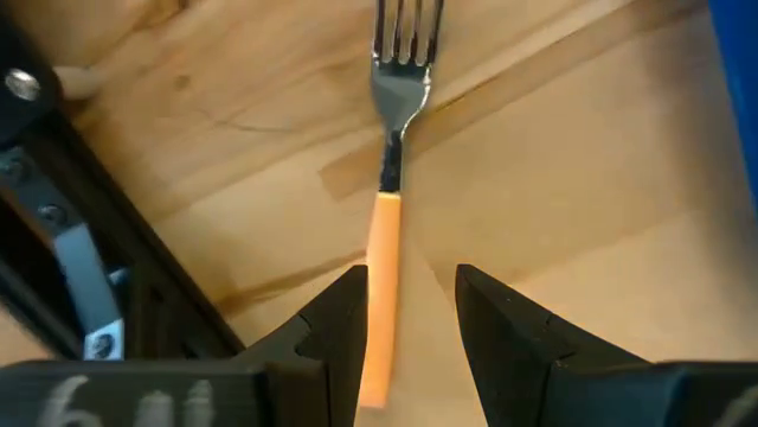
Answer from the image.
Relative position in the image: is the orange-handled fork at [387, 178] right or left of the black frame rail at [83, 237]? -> right
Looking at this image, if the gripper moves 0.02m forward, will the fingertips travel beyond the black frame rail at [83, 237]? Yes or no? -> No
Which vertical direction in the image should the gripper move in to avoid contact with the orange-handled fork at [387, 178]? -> down
